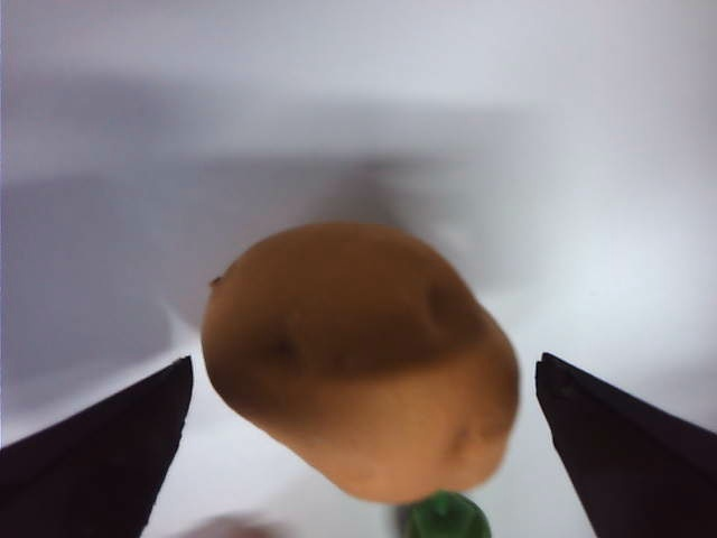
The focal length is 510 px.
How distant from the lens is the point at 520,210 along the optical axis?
19.0 cm

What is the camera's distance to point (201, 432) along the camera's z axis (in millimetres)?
107

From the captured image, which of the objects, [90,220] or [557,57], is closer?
[90,220]

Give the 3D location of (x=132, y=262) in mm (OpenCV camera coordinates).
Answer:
(-67, -2, 146)

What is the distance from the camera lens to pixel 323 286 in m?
0.11

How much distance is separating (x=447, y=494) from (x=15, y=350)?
141mm

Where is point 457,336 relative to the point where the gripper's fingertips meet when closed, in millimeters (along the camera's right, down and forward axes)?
(21, -11, -16)

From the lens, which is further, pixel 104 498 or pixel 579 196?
pixel 579 196

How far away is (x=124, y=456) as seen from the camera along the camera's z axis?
0.09m

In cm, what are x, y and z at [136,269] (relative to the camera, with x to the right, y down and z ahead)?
(-6.6, 0.0, 14.7)

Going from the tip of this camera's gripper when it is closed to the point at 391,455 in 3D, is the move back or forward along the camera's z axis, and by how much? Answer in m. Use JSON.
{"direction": "back", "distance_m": 0.020}

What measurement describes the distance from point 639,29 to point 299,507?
21.4 cm

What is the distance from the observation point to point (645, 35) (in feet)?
0.63

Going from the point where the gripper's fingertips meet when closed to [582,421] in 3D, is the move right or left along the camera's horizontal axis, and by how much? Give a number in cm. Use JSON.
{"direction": "right", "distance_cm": 4.1}

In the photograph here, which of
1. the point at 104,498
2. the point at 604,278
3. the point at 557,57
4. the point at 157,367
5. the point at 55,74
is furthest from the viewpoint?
the point at 604,278

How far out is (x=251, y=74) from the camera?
0.15 m

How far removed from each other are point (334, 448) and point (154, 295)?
75 millimetres

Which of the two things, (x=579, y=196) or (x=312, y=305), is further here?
(x=579, y=196)

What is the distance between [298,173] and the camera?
0.520 ft

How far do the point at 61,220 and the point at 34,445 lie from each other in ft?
0.26

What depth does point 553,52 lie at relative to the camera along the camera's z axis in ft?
0.59

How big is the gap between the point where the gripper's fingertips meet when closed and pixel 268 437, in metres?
0.06

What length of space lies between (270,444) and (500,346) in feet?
0.28

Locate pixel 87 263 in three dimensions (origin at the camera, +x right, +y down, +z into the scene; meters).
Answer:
(-0.078, -0.002, 0.142)

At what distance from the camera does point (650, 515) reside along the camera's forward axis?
0.248 feet

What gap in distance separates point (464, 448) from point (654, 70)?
0.546 ft

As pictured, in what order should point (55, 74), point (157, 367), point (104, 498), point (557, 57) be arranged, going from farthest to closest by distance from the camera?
point (557, 57)
point (157, 367)
point (55, 74)
point (104, 498)
